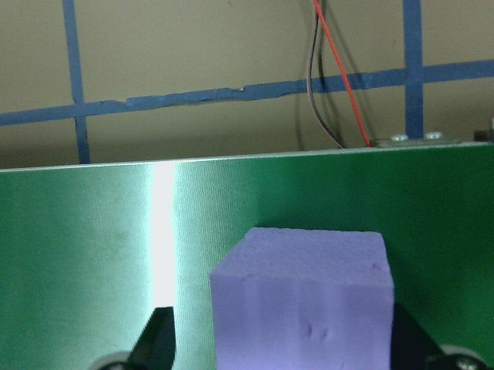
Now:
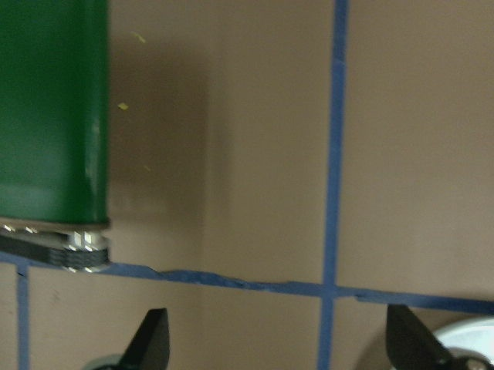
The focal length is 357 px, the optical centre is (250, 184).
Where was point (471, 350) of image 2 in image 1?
out of view
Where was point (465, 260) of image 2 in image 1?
out of view
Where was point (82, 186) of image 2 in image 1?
out of view
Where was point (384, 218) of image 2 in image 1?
out of view
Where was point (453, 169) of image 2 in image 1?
out of view
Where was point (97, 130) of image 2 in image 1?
out of view
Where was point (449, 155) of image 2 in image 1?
out of view
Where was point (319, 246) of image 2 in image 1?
out of view
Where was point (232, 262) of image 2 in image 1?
out of view
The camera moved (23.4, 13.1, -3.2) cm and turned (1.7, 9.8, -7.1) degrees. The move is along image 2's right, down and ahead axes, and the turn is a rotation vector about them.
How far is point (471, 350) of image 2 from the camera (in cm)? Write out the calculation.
Same point in image 1: out of view, so can't triangulate
Estimated depth ≈ 25.2 cm
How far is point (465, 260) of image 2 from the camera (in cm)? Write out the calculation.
Same point in image 1: out of view, so can't triangulate
Estimated depth ≈ 25.5 cm
